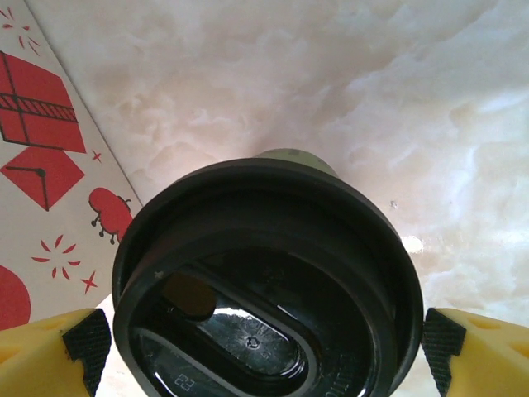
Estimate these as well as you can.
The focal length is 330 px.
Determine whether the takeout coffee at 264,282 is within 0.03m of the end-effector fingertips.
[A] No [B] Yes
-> B
